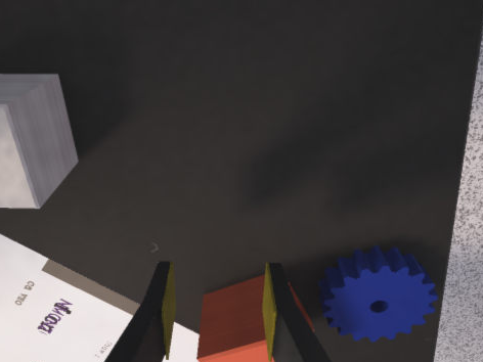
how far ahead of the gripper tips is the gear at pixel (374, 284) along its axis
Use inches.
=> 0.9
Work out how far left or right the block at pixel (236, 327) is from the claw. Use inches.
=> right 0.3
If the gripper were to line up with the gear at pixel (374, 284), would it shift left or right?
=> right
